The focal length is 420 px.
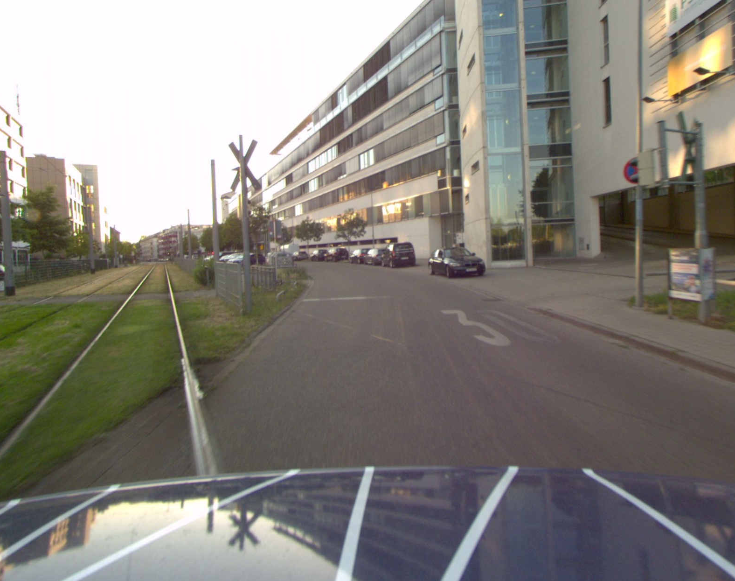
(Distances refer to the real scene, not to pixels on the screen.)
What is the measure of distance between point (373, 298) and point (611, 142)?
1624 cm

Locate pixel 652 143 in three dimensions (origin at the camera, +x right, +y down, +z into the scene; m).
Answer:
(12.62, -6.52, 18.16)

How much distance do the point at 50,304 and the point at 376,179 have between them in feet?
127

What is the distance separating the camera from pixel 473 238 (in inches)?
1066

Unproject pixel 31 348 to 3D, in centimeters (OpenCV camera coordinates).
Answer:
(-619, 105, 801)

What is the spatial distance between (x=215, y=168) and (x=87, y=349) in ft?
54.0

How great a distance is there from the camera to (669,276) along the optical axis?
7413 millimetres

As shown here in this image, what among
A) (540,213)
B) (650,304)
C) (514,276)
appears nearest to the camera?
(650,304)

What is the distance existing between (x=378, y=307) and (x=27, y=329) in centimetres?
886

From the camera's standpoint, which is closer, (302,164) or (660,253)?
(660,253)

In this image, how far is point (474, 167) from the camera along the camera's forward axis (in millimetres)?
25754

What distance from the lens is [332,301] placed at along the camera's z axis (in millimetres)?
13814

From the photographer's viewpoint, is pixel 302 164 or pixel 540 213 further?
pixel 302 164

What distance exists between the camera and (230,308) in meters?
11.0

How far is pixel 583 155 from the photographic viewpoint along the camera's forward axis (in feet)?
79.0

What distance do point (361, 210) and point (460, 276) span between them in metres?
35.2

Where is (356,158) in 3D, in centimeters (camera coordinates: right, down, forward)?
(-136, -1689, 5305)

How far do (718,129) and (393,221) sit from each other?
32.6m

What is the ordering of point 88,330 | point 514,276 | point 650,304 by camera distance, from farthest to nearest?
point 514,276 → point 88,330 → point 650,304

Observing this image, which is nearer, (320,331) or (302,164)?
(320,331)

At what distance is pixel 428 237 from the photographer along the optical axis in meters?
40.0

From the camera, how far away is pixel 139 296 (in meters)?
17.9

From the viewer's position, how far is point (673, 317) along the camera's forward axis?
7.70m
